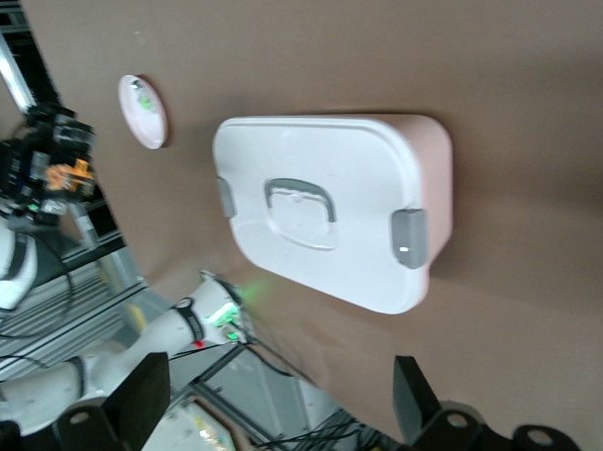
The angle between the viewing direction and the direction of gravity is 52°.
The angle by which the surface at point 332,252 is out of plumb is 88°.
